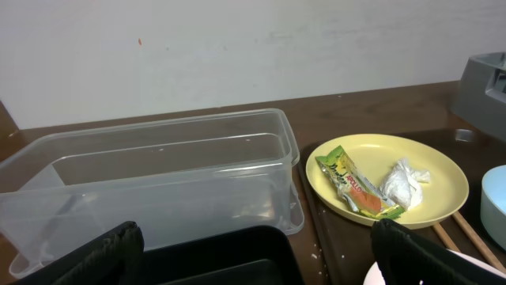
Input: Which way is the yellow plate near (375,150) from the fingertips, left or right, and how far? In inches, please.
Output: right by 7.2 in
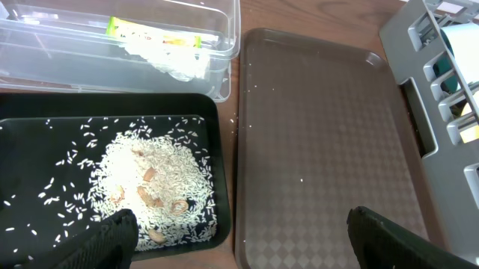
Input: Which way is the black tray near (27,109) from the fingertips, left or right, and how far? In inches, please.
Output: left by 10.0 in
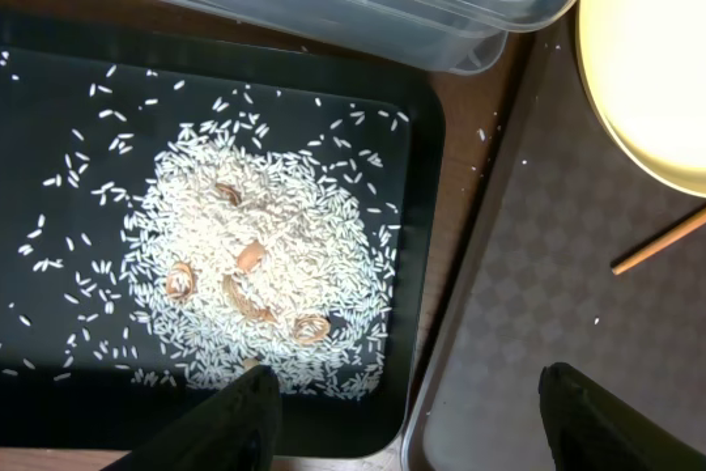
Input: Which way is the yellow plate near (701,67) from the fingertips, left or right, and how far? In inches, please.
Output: right by 6.5 in
